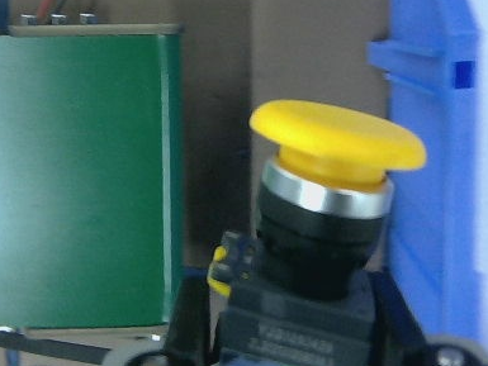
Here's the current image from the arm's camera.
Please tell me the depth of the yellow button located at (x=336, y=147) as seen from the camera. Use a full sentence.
The distance between the lens and the yellow button located at (x=336, y=147) is 12.9 cm.
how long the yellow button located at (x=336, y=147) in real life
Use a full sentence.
At full length, the yellow button located at (x=336, y=147) measures close to 4.0 cm.
